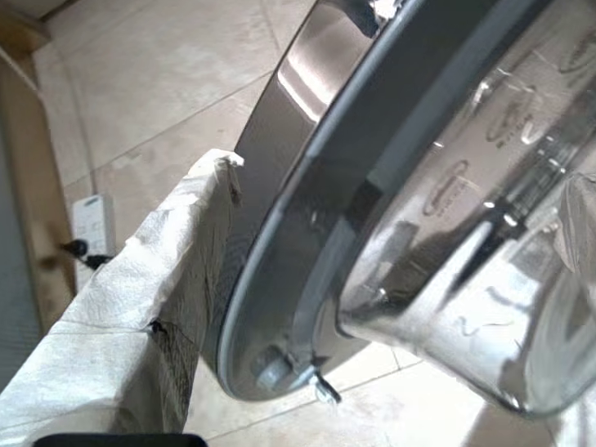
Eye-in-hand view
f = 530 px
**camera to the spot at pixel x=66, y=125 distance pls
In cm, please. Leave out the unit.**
150

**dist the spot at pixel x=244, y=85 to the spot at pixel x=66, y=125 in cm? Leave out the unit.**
58

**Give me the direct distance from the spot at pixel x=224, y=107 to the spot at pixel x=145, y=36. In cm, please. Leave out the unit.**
35

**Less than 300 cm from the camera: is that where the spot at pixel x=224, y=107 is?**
yes

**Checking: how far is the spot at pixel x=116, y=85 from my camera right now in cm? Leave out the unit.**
142

